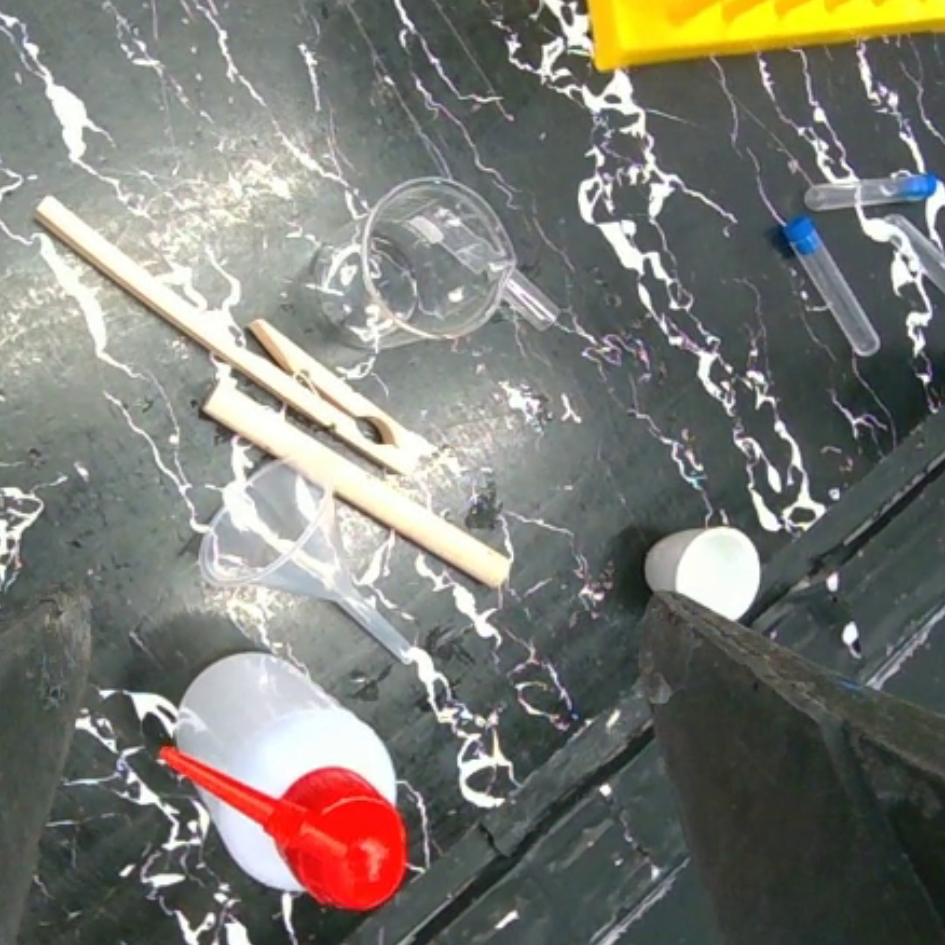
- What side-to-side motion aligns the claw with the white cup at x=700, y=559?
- To line the gripper up with the white cup at x=700, y=559, it needs to move 149 mm right.
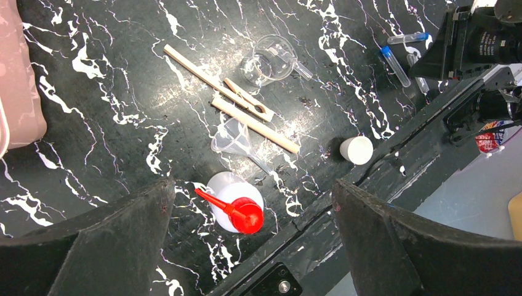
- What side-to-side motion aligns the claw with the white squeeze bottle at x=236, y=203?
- To line the gripper up with the white squeeze bottle at x=236, y=203, it needs to move 18 mm left.
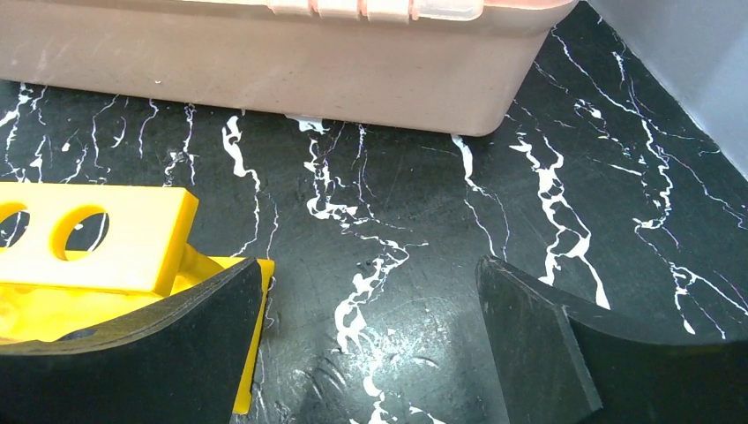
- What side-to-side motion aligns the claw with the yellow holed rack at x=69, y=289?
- To line the gripper up with the yellow holed rack at x=69, y=289, it needs to move 95 mm left.
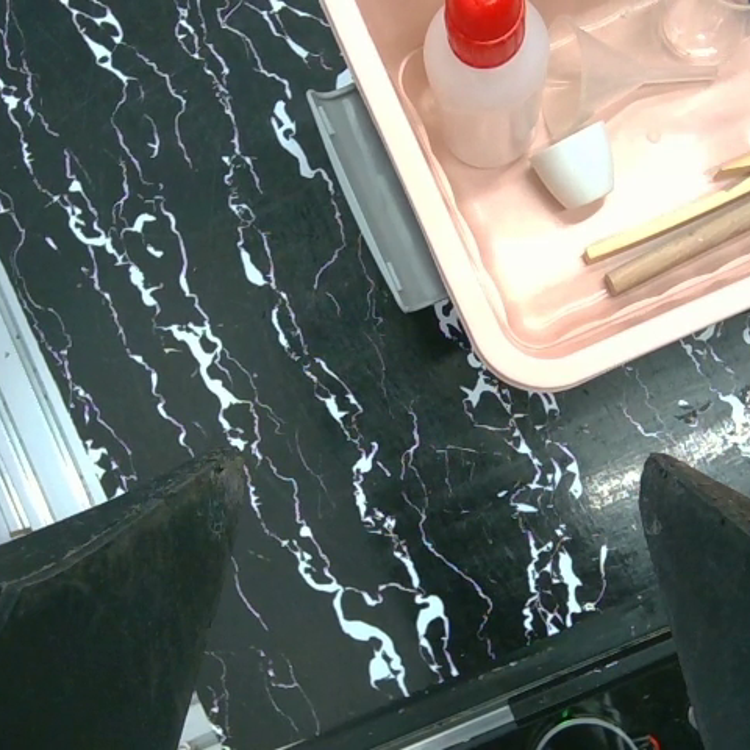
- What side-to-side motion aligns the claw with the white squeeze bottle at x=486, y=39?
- To line the gripper up with the white squeeze bottle at x=486, y=39, it needs to move 18 mm right.
